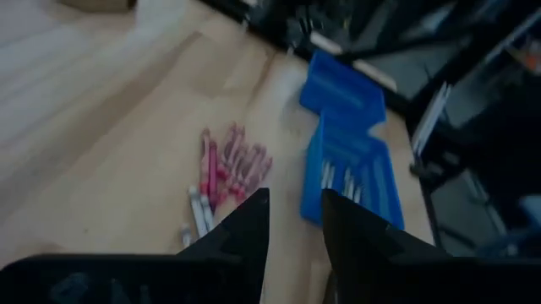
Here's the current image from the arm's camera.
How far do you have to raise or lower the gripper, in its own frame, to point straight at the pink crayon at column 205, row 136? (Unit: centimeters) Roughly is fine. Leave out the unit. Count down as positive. 4
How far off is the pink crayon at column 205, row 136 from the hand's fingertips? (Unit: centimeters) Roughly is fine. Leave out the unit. 24
